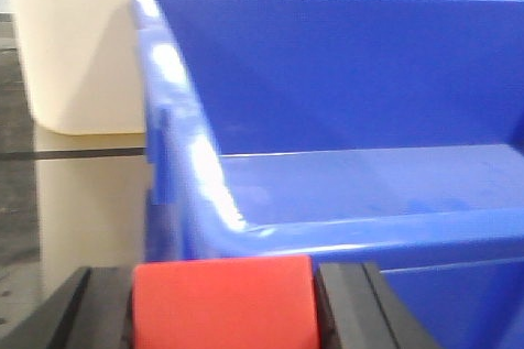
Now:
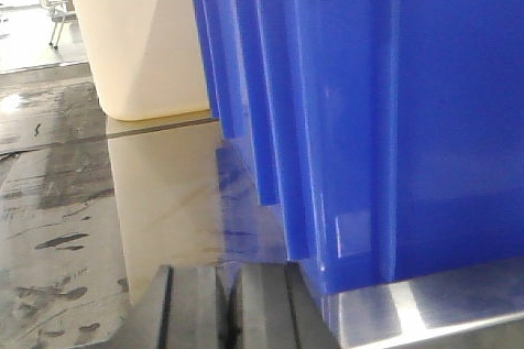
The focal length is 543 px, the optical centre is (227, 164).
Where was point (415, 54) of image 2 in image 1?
hidden
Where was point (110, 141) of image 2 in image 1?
[39, 166]
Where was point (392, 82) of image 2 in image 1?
out of view
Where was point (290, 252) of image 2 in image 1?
out of view
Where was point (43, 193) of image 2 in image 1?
out of view
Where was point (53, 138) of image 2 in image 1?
out of view
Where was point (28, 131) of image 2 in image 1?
out of view
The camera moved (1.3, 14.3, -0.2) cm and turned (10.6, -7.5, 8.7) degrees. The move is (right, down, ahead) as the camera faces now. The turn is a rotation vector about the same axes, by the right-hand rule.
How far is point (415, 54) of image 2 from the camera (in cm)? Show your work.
Match in image 1: hidden, so can't triangulate
Depth by eye ≈ 21.2 cm
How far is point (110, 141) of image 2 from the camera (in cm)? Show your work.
Match in image 1: (39, 166)
Lens distortion: small
Without the rotation = (39, 166) rotated by (-10.6, 7.5, -8.7) degrees = (122, 289)
Shift in y = 289 - 141 = 148 px
Pixels from centre = 289 - 164 = 125 px
Depth = (focal length * move down - pixels from centre * move ahead) / shift = (543 * 14.3 - 125 * (-0.2)) / 148 = (7764.9 - (-25)) / 148 = 7789.9 / 148 = 52.6 cm
